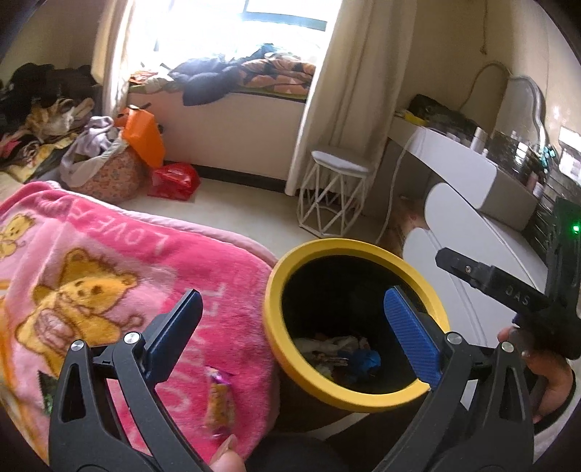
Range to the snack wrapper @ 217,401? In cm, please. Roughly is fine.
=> Approximately 15 cm.
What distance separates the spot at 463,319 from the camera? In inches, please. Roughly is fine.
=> 17 in, roughly.
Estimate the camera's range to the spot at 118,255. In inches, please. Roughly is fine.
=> Roughly 10 in from the viewpoint.
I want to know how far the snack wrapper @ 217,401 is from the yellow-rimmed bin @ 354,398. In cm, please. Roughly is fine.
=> roughly 13 cm
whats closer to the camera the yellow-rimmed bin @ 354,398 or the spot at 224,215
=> The yellow-rimmed bin @ 354,398 is nearer.
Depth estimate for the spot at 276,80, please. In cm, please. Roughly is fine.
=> 112 cm, roughly.
